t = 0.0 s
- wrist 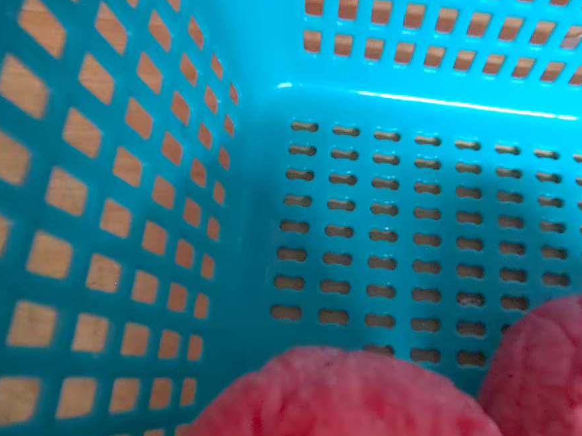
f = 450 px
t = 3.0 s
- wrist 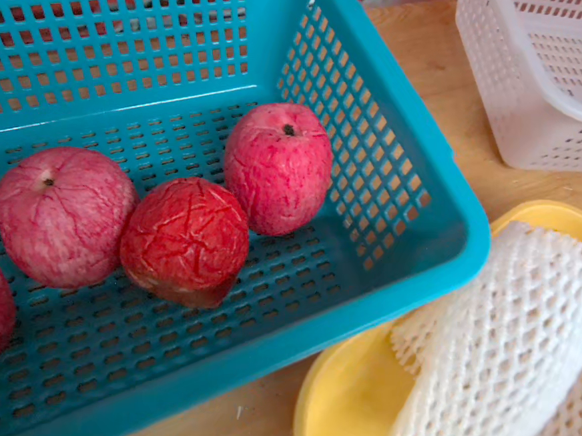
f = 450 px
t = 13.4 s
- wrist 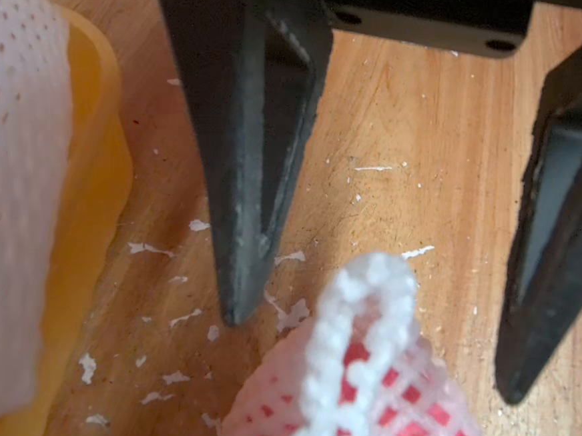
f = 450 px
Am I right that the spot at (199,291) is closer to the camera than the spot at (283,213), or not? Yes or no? No
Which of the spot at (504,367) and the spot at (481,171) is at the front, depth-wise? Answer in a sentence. It looks like the spot at (504,367) is nearer.
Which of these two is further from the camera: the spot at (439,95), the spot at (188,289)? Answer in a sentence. The spot at (439,95) is farther.
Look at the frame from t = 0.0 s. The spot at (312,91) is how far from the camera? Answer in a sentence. It's roughly 170mm from the lens.
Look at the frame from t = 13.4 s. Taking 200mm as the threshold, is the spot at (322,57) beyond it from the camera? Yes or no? No
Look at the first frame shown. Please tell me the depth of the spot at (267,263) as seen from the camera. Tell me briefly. Around 153mm.
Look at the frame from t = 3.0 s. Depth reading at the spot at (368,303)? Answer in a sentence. It's 187mm away.
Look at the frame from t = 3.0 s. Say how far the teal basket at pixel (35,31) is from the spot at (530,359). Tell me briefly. Somewhere around 328mm.
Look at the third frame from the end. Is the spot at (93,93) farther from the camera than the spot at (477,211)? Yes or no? No
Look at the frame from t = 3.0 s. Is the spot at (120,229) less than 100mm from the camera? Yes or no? No
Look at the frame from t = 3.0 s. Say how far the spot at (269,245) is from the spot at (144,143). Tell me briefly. About 117mm.
